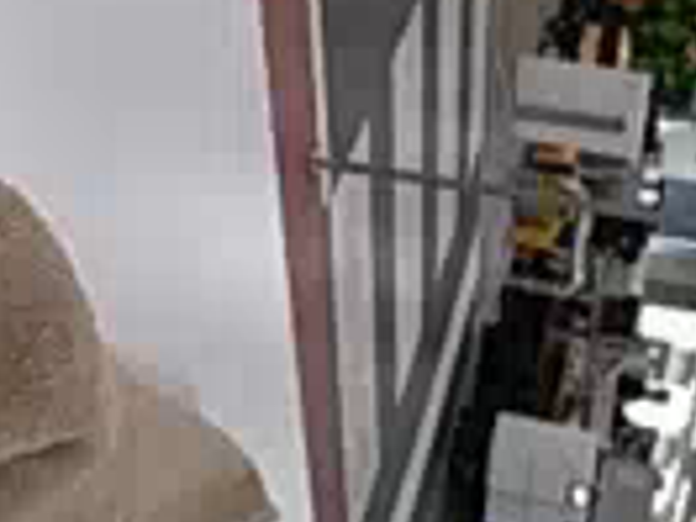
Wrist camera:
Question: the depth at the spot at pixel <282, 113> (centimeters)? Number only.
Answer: 344.2

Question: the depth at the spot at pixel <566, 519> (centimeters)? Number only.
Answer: 850.5

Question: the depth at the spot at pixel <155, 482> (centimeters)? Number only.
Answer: 56.5

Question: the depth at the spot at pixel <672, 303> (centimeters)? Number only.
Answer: 1066.8

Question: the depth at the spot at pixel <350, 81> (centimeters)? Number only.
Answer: 415.9

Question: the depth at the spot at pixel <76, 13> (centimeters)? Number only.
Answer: 44.2

